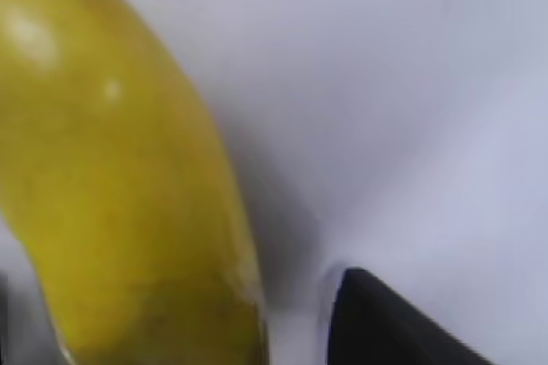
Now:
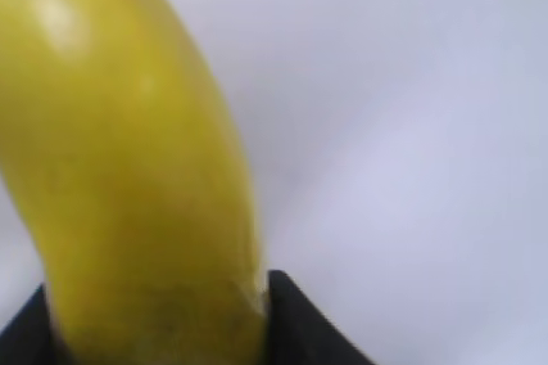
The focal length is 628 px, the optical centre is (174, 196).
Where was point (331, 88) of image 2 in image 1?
[408, 114]
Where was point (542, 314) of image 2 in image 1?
out of view
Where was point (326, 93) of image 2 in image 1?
[401, 120]
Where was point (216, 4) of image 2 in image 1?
[268, 21]
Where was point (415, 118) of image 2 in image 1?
[509, 147]
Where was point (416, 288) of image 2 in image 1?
[507, 340]
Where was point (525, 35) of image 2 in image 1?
out of view
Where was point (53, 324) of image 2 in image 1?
on the gripper
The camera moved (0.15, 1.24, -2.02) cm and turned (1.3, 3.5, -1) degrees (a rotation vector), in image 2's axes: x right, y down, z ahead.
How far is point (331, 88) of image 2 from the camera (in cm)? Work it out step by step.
Same point in image 1: (408, 114)
Lens distortion: small
With the camera's turn undone = (408, 114) rotated by (-1.3, -3.5, 1) degrees = (366, 134)
Parallax in y = 134 − 88 = 46 px
Pixels from centre = 134 − 196 = -62 px
Depth = (focal length × move down − pixels from centre × move ahead) / parallax = (628 × 1.24 − (-62) × (-2.02)) / 46 = (778.72 − 125.24) / 46 = 653.48 / 46 = 14.2 cm
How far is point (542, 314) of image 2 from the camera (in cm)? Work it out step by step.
Same point in image 1: out of view, so can't triangulate
Depth ≈ 16.9 cm
